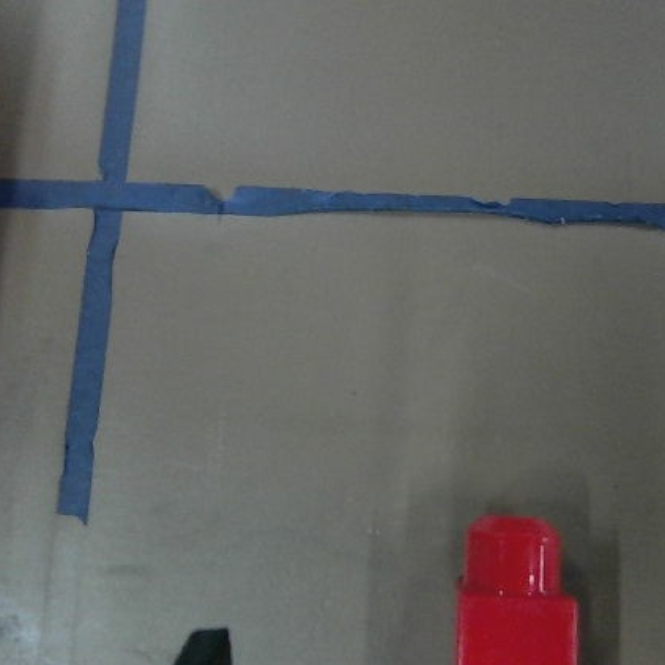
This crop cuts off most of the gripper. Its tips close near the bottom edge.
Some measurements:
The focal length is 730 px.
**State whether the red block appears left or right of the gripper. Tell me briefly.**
Confirmed: right.

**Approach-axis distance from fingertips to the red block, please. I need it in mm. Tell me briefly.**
Something like 29 millimeters.

